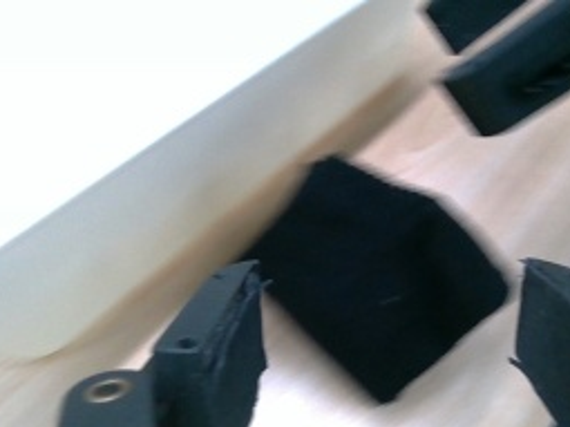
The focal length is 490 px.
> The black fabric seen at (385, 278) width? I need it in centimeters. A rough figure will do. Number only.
10
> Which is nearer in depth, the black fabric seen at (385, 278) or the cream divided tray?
black fabric
